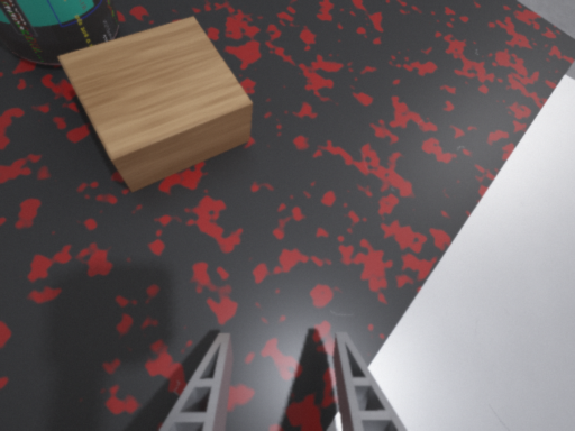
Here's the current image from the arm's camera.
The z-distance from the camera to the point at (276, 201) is 0.154 m.
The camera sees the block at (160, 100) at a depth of 0.131 m.
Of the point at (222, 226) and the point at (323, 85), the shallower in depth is the point at (222, 226).
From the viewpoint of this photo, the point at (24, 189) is 0.139 m away.
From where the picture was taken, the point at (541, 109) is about 0.202 m away.
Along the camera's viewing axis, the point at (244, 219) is 0.148 m out.
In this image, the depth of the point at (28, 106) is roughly 0.153 m.
